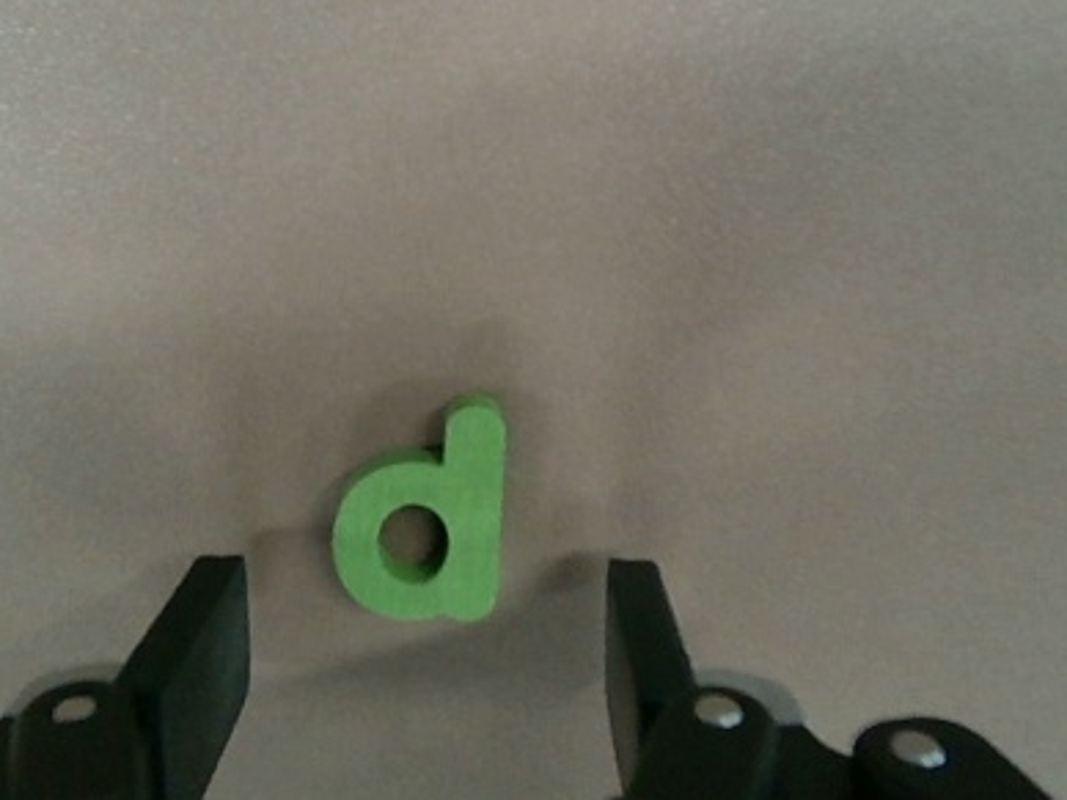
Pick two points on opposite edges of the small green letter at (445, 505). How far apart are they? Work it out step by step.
True span ≈ 2.3 cm
Edges: (343, 502), (502, 508)
Span in the image = √((502 - 343)² + (508 - 502)²) = 159 px
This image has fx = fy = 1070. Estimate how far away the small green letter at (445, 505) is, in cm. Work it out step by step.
Depth = focal length · true span / span in the image = 1070 · 2.3 / 159 = 15.5 cm
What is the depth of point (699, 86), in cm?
15.4
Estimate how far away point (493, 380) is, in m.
0.158
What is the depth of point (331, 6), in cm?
15.1
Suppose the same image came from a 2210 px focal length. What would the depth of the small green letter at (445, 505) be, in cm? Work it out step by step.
Depth = focal length · true span / span in the image = 2210 · 2.3 / 159 = 32.0 cm
